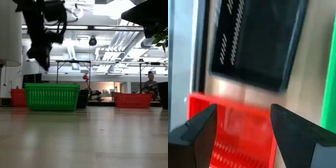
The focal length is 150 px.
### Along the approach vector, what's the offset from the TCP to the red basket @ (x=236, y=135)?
About 14.9 centimeters.

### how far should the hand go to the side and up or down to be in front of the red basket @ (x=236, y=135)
Left by 0.3 centimeters; down by 13.9 centimeters.

